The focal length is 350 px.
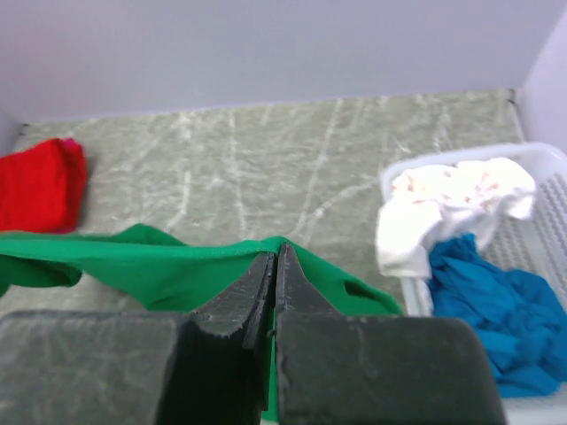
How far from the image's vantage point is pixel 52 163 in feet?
2.24

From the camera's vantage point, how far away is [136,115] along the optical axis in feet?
2.67

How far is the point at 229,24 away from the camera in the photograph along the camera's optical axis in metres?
0.61

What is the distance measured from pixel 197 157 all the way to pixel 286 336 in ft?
2.41

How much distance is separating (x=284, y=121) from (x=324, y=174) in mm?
161

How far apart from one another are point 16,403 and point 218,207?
0.65m

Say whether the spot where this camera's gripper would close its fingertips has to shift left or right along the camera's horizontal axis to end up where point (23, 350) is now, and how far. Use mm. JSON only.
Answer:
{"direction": "left", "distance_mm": 19}

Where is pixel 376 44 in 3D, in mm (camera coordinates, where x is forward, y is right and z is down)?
(628, 157, -302)

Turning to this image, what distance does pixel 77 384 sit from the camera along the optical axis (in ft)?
0.10

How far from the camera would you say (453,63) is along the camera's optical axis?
65.0 cm

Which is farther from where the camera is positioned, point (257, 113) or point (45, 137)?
point (45, 137)

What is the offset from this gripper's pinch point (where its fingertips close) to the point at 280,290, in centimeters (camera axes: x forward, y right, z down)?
(-5.6, 0.3, 0.3)

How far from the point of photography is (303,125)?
0.72 metres

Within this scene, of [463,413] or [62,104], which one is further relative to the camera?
[62,104]

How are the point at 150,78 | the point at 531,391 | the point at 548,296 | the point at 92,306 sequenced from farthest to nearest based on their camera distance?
the point at 150,78 → the point at 92,306 → the point at 548,296 → the point at 531,391

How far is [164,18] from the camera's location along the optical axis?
608 mm

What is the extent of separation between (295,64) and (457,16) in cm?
29.0

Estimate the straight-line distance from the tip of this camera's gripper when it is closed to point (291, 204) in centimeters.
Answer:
49.4

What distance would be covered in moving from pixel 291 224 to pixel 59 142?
0.51 meters

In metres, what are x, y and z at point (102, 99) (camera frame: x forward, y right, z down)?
(0.793, -0.433, -0.256)

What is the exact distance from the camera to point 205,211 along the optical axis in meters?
0.66

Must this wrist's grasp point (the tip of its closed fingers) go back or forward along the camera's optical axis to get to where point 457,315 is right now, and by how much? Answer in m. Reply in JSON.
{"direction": "forward", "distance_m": 0.299}

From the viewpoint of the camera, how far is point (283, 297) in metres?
0.09

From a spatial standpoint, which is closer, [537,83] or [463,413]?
[463,413]

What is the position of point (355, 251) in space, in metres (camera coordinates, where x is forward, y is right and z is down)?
(0.583, 0.109, 0.068)

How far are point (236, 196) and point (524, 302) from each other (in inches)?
19.21

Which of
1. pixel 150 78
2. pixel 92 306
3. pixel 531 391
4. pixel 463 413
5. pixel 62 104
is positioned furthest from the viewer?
pixel 62 104
